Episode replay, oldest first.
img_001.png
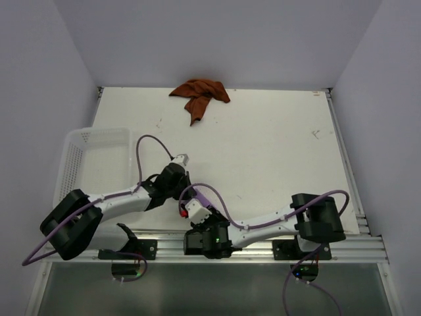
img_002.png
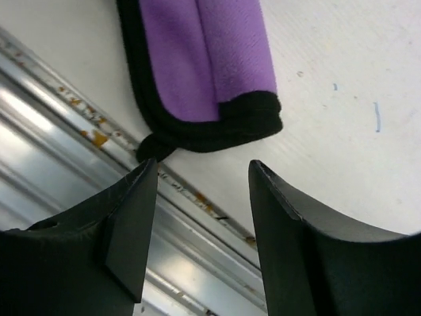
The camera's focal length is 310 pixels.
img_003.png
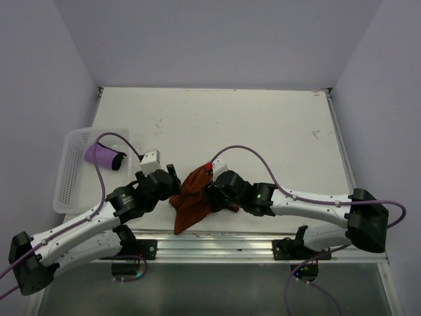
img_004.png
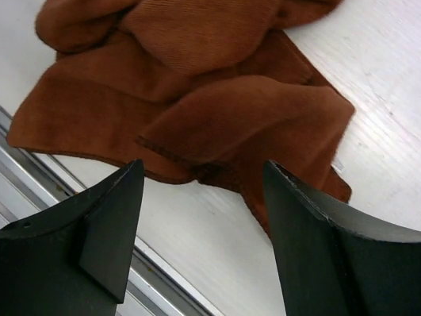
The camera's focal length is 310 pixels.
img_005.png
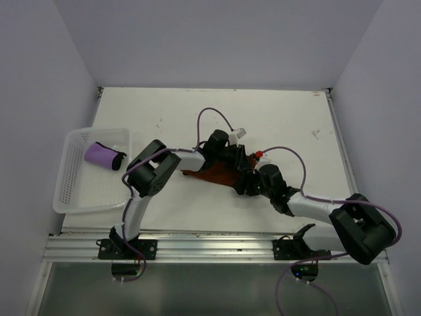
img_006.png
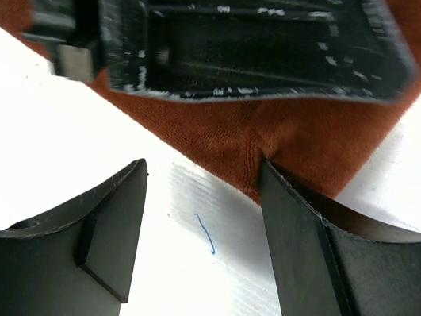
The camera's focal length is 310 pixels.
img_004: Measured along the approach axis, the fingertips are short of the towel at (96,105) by eighty-nine millimetres.
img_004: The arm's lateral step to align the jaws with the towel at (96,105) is eighty-four millimetres to the left.
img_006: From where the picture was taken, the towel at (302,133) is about one hundred thirty-three millimetres away.
